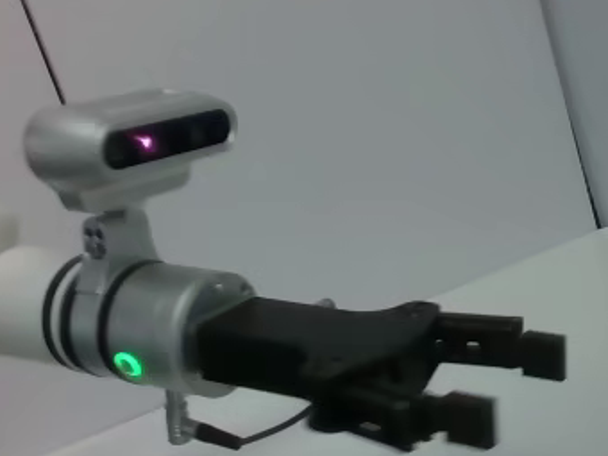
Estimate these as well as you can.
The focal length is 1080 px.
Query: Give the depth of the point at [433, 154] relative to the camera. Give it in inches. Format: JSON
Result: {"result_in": 36.3}
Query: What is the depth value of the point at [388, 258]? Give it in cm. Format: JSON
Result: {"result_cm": 92.1}
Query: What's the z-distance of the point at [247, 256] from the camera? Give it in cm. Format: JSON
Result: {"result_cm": 88.8}
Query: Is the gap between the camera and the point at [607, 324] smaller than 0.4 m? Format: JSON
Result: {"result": false}
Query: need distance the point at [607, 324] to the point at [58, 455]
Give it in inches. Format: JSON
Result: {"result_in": 16.8}
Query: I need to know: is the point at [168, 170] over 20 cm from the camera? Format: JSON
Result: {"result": true}
